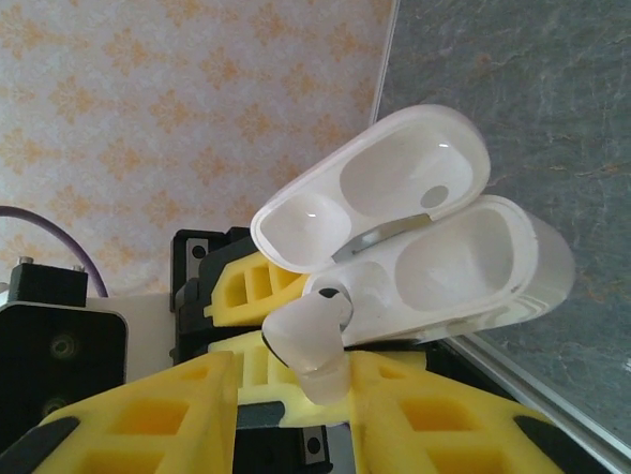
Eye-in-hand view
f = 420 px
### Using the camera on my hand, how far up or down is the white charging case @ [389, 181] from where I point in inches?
1.5 in up

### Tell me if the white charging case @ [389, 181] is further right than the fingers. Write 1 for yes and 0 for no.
1

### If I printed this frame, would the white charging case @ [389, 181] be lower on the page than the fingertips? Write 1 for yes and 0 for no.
0

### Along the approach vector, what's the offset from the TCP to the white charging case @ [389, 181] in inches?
0.8 in

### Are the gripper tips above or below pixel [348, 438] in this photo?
above

